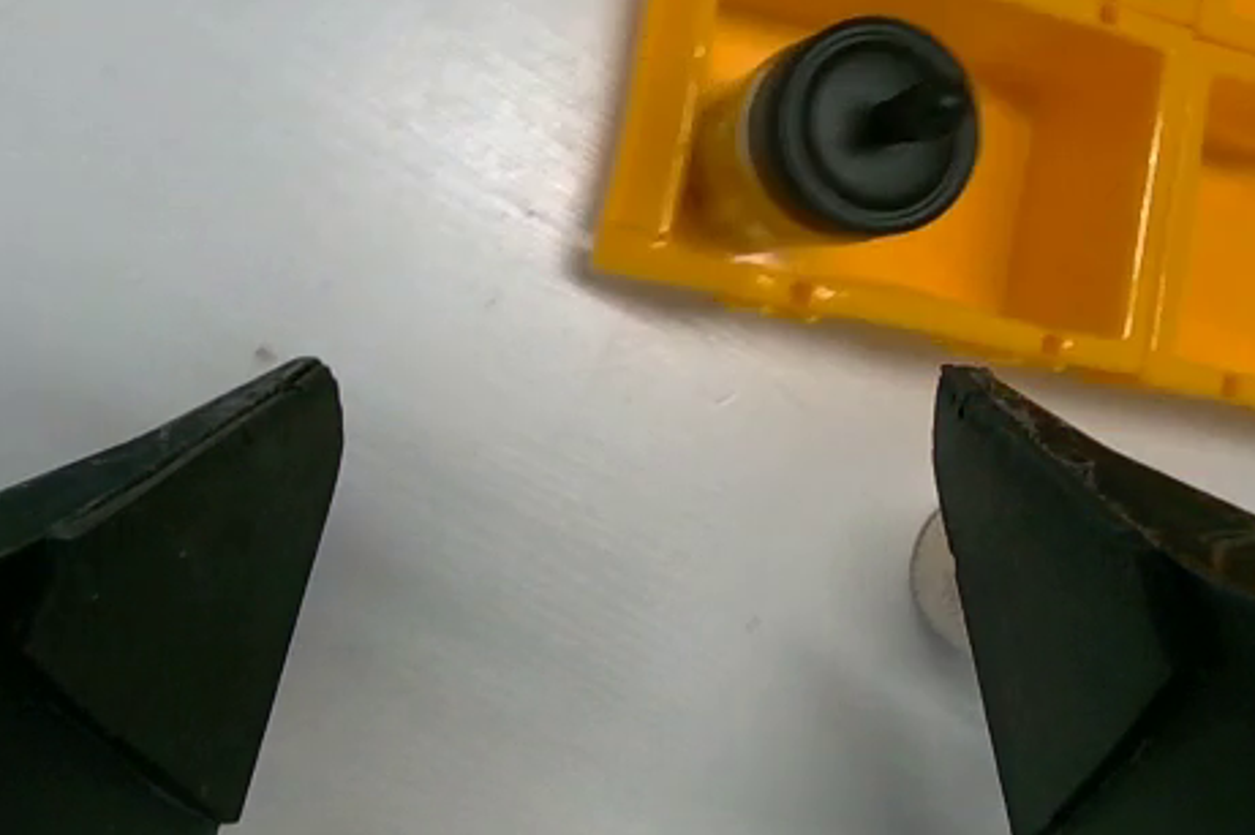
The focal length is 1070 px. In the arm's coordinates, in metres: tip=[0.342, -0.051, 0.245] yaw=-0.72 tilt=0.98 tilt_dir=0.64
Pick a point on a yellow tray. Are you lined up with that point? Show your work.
Yellow tray: pixel (1220, 186)
Where the gripper would land if it went straight down: (464, 355)
Gap right in the picture ≈ 0.315 m
Gap up in the picture ≈ 0.071 m
Picture right, in the arm's axes = (cos(yaw), sin(yaw)) = (cos(-0.72), sin(-0.72)) = (0.752, -0.659)
Picture up, in the arm's axes = (-sin(yaw), cos(yaw)) = (0.659, 0.752)
Move = gap right × picture right + gap up × picture up = 0.315 × (0.752, -0.659) + 0.071 × (0.659, 0.752) = (0.284, -0.154) m
Goal = tip + move = (0.342, -0.051) + (0.284, -0.154) = (0.626, -0.205) m
Length of the move = √(0.284² + (-0.154)²) = 0.323 m
Lined up (within 0.02 m)? 0.323 ≥ 0.02, so no
